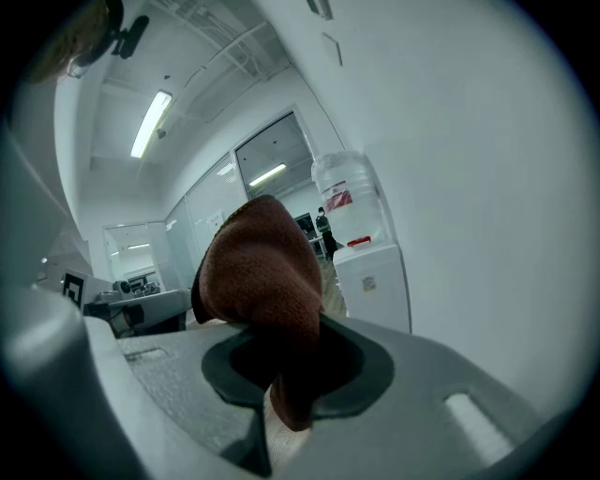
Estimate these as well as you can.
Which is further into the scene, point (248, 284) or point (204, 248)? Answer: point (204, 248)
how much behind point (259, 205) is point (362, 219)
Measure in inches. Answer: 18.5 inches
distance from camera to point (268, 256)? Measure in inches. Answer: 3.2 inches
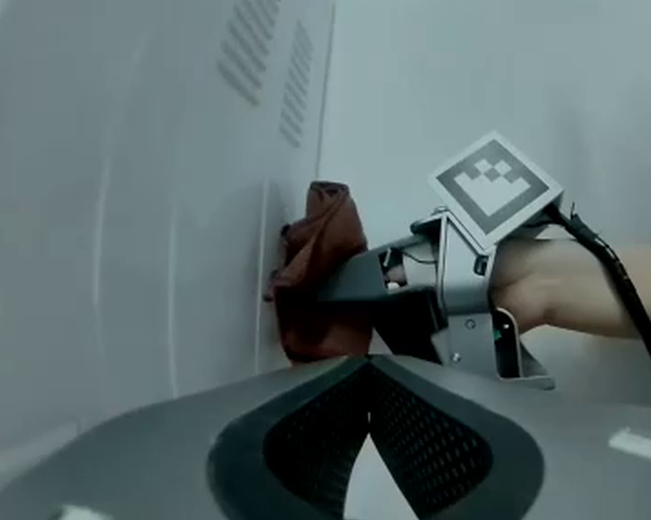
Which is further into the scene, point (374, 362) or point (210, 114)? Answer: point (210, 114)
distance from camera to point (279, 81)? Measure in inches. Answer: 7.6 inches
